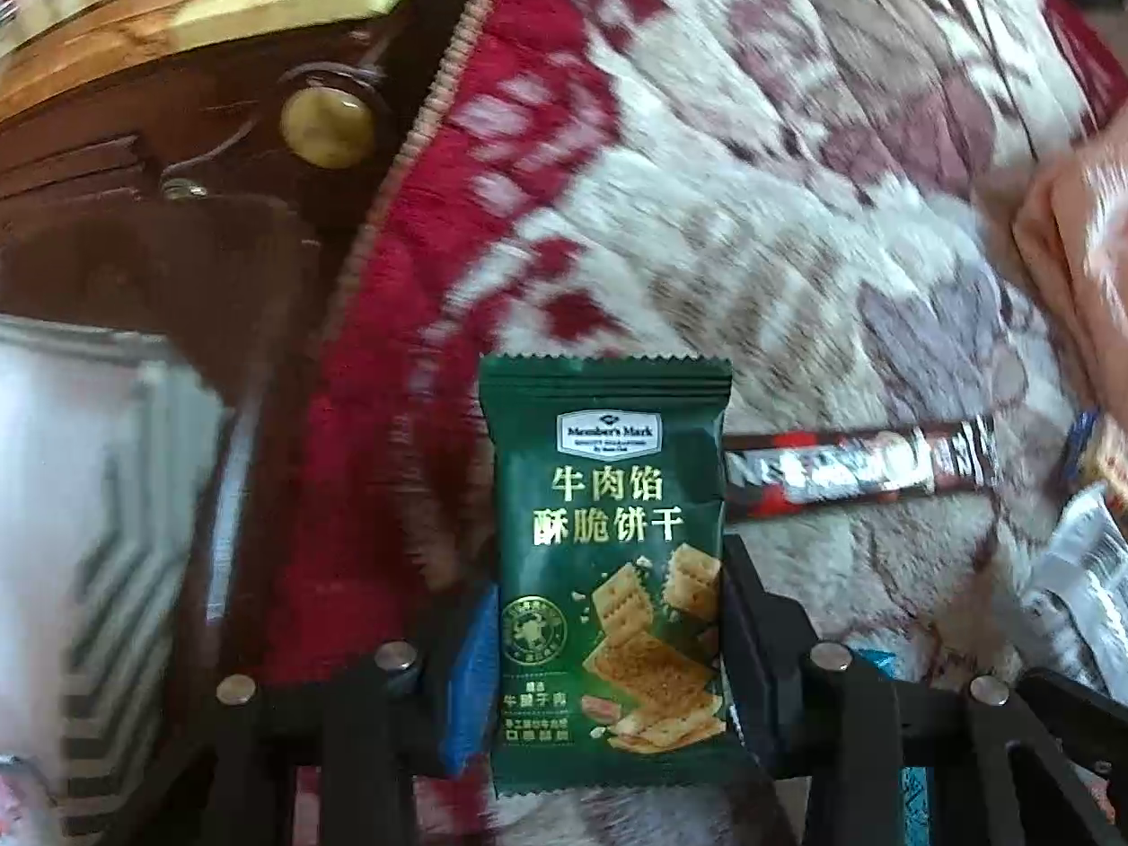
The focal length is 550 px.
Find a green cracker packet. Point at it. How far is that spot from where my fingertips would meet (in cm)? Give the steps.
Where the fingertips would meet: pixel (609, 553), depth: about 13.1 cm
Green cracker packet: pixel (610, 563), depth: about 10.3 cm
Ahead = object depth - fingertip depth = 10.3 - 13.1 = -2.8 cm
Right of the fingertips: about 0.0 cm
Down from the fingertips: about -0.5 cm
Total distance = sqrt(ahead^2 + right^2 + down^2) = sqrt((-2.8)^2 + 0.0^2 + (-0.5)^2) = 2.8 cm
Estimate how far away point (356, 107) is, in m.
0.318
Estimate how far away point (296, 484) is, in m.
0.142
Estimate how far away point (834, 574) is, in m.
0.137
